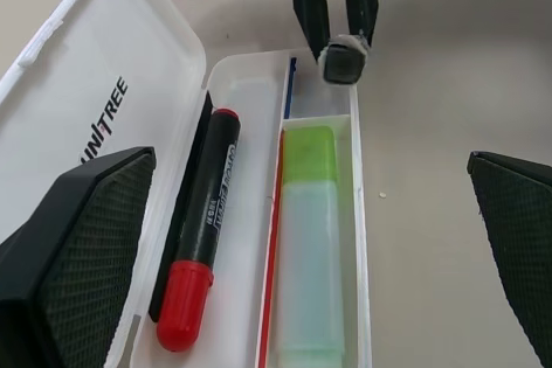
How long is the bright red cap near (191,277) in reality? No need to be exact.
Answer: The actual length of the bright red cap near (191,277) is close to 35 mm.
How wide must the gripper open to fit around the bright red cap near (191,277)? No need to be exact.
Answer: The real-world width of the bright red cap near (191,277) is close to 17 mm.
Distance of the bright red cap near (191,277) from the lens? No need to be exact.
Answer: From the lens, the bright red cap near (191,277) is about 192 mm away.
